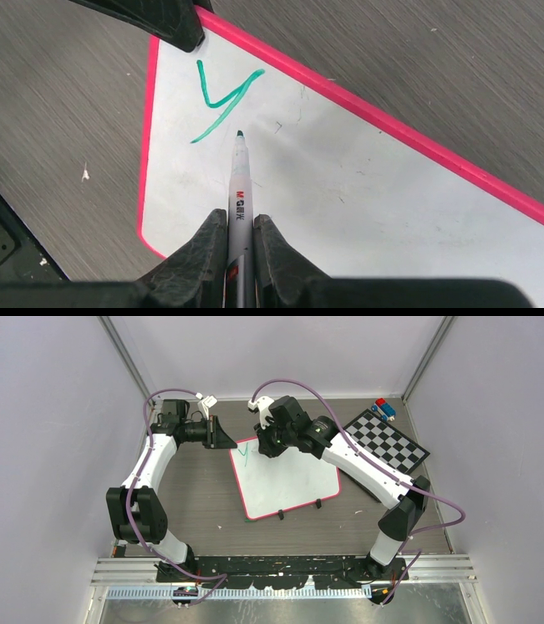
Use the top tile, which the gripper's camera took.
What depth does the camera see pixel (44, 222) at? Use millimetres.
410 mm
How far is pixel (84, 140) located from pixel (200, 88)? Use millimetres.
278 mm
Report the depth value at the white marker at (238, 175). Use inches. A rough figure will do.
6 in
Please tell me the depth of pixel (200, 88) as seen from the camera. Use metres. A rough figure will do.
0.20 m
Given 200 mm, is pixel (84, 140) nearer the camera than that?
no
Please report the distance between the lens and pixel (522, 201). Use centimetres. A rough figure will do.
16 cm
